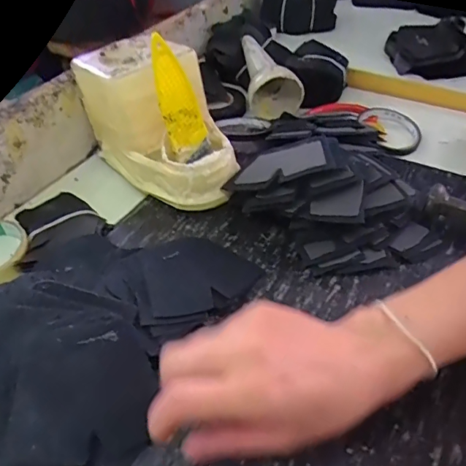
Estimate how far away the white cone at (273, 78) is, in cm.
60.3
